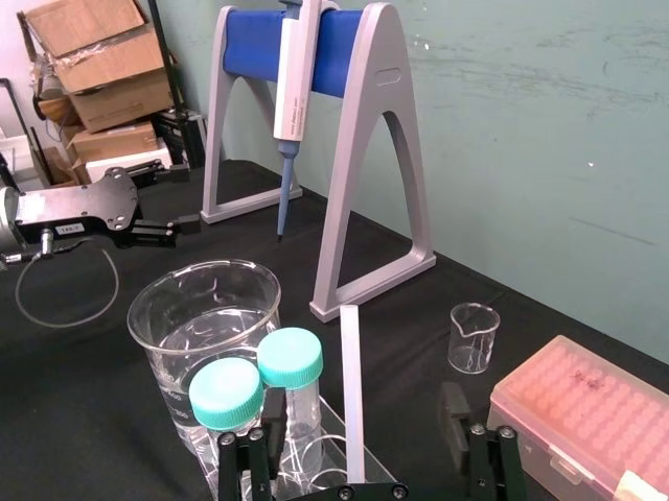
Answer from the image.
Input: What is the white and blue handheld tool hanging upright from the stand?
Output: A pipette
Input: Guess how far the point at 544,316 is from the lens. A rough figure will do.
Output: About 16 inches.
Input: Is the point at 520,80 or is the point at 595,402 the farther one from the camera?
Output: The point at 520,80.
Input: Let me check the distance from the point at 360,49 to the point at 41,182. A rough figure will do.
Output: About 46 inches.
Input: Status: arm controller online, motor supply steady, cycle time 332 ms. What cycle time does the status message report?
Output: The reported cycle time is 332 ms.
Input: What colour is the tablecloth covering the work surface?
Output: The tablecloth is black.
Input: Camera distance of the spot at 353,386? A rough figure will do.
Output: About 6 inches.
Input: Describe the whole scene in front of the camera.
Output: Lab equipment is set out on a dark table beside a wall, including a stand, glass beakers, capped tubes and a box of pipette tips. Another robot arm reaches in from the left, and cardboard boxes are piled up in the background.
